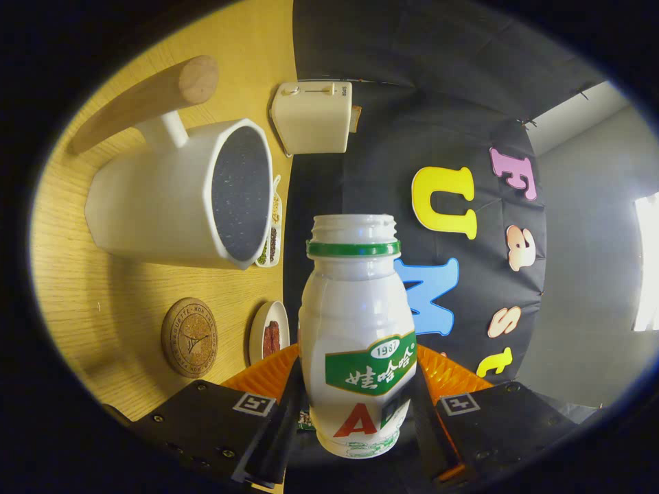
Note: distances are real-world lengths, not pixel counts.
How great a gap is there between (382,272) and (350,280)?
0.014 meters

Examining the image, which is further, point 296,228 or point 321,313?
point 296,228

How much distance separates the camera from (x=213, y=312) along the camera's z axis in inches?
8.16

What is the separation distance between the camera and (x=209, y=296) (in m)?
0.204

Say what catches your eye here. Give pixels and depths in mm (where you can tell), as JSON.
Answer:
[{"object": "wooden worktop", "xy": [95, 302]}, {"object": "white cup", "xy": [183, 199], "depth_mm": 55}, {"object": "cream toaster", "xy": [312, 116], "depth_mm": 395}, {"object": "bottle", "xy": [355, 330], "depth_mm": 81}, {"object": "round cork coaster", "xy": [189, 336], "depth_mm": 144}, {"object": "small white plate", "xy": [270, 331], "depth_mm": 342}]

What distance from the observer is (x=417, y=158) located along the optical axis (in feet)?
2.962

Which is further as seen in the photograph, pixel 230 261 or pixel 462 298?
pixel 462 298

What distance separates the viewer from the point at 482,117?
0.932 m

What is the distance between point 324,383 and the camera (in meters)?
0.083

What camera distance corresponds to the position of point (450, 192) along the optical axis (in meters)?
0.880

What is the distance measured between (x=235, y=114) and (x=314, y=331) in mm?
328

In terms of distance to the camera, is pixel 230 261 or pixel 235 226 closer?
pixel 230 261

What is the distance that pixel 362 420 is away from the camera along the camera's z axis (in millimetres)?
76

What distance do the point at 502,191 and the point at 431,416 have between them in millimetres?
1259

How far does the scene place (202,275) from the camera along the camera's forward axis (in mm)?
196

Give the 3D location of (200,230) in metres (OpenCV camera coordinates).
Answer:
(-0.040, -0.006, 0.061)

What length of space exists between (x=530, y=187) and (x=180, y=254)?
1.529 meters

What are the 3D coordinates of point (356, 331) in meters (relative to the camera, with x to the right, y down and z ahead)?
(0.010, 0.037, 0.081)
